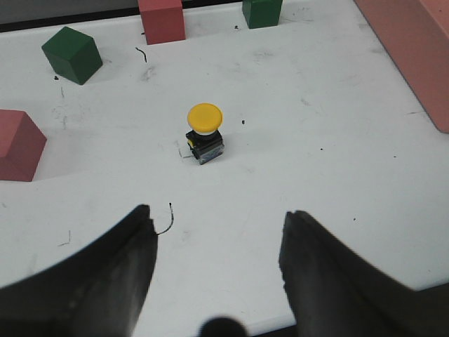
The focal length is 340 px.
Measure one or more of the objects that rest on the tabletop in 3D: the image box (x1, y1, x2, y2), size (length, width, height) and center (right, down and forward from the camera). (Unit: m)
1. green block: [41, 27, 102, 85]; [0.051, 0.051, 0.049]; [-0.205, -0.149, 0.466] m

